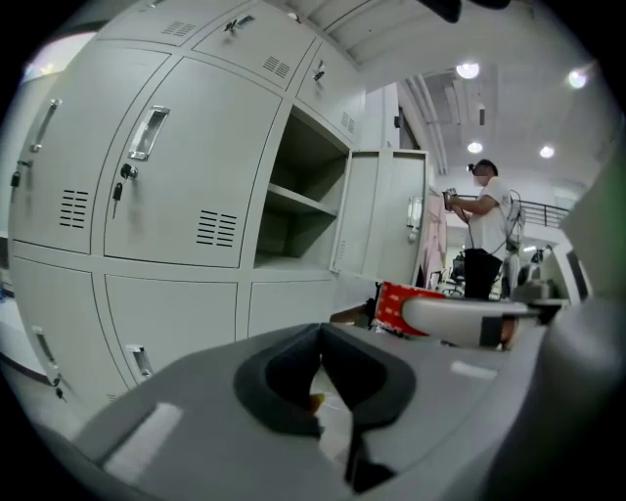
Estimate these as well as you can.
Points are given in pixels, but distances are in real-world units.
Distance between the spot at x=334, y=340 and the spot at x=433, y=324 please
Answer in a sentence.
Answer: The estimated distance from the spot at x=433, y=324 to the spot at x=334, y=340 is 2.8in.
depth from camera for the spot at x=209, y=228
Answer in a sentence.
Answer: Relative to the camera, the spot at x=209, y=228 sits at a depth of 9.1in.
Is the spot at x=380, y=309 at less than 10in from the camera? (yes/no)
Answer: yes
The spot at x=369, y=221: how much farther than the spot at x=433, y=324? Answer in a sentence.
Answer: The depth gap between the spot at x=433, y=324 and the farther spot at x=369, y=221 is 13.3in.
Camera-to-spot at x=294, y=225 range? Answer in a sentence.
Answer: The z-distance from the camera to the spot at x=294, y=225 is 28.4in.
